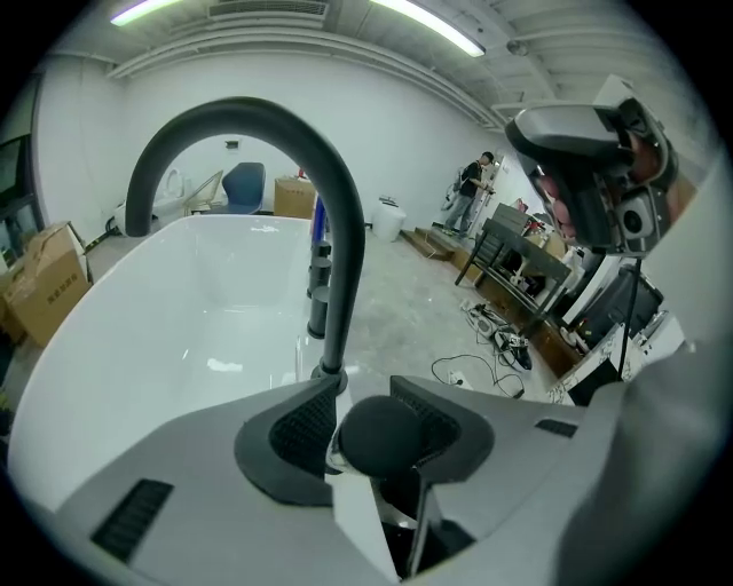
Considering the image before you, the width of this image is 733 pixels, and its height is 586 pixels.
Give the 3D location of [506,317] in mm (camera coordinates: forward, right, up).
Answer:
(1646, 1695, -281)

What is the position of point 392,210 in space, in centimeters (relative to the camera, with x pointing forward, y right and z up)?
(244.1, 46.8, 127.7)

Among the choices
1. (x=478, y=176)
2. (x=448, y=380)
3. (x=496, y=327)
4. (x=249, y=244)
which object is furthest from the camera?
(x=478, y=176)

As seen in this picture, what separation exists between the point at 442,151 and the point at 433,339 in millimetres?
3136

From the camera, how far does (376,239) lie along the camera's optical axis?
2.601 metres

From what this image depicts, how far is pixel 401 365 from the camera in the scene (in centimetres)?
95.0

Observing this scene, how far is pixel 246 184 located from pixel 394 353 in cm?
182.6

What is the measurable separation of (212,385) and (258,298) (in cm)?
46.7

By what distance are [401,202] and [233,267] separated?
9.427 ft

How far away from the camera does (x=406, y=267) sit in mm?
2048

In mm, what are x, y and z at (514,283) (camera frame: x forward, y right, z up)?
(1546, 1714, 116)

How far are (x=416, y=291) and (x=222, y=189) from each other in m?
2.929

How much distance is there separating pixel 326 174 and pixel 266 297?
89.4cm

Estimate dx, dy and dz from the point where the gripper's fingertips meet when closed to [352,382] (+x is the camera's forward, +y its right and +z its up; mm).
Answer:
(692, -55, -395)

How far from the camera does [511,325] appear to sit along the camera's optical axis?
1.529 meters

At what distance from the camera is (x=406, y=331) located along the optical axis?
3.912 feet

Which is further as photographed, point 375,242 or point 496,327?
point 375,242

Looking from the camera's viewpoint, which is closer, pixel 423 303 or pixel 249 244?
pixel 249 244

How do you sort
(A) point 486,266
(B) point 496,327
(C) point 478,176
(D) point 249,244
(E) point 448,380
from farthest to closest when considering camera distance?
(C) point 478,176, (A) point 486,266, (B) point 496,327, (E) point 448,380, (D) point 249,244

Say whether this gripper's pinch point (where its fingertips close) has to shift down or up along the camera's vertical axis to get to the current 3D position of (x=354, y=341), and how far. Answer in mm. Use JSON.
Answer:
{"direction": "down", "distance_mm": 241}

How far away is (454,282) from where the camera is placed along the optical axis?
6.647 feet

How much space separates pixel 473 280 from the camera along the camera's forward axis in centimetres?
213.2

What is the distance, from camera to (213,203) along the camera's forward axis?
1.899 m

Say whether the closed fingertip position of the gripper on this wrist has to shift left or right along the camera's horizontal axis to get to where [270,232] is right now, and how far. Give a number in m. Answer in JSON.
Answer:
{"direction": "left", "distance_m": 0.444}

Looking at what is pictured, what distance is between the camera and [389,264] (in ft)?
6.515

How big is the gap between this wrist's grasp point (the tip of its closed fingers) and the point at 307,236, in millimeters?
827

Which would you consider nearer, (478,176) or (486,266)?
(486,266)
